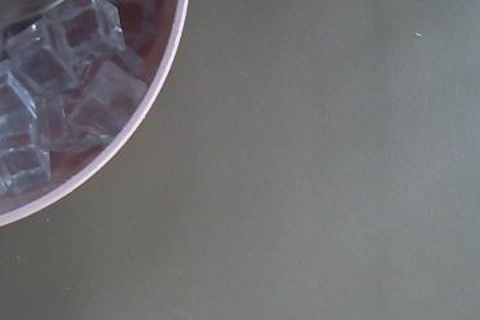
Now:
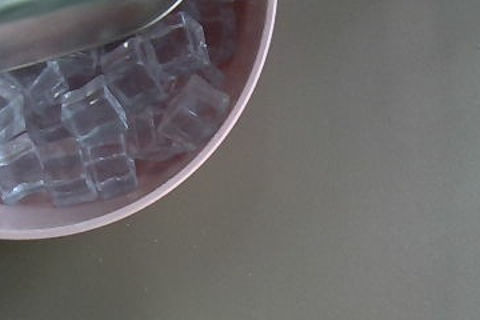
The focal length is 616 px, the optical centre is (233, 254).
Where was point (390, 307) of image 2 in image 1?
[324, 304]
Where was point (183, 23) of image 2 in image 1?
[93, 4]
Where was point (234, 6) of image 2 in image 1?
out of view
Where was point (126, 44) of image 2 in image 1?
[34, 26]
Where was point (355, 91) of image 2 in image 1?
[288, 79]
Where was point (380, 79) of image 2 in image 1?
[314, 67]
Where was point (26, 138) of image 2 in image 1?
out of view
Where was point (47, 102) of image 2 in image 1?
out of view
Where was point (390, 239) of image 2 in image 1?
[324, 234]
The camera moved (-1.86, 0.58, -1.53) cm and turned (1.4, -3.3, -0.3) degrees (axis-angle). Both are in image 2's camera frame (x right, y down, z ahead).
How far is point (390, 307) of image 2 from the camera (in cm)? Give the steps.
In image 1: (324, 304)
Lens distortion: small
Corrected for the turn = (324, 304) rotated by (-1.4, 3.3, 0.3) degrees = (361, 320)
Shift in x = 361 - 390 = -29 px
Pixels from centre = 361 - 233 = 128 px
Depth = (focal length × move right - pixels from centre × move ahead) / shift = (616 × (-1.86) - 128 × (-1.53)) / (-29) = (-1145.76 - (-195.84)) / (-29) = -949.92 / (-29) = 32.8 cm
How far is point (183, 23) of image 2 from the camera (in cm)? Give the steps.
In image 1: (93, 4)
Lens distortion: small
Corrected for the turn = (93, 4) rotated by (-1.4, 3.3, 0.3) degrees = (132, 23)
Shift in x = 132 - 183 = -51 px
Pixels from centre = 132 - 233 = -101 px
Depth = (focal length × move right - pixels from centre × move ahead) / shift = (616 × (-1.86) - (-101) × (-1.53)) / (-51) = (-1145.76 - 154.53) / (-51) = -1300.29 / (-51) = 25.5 cm
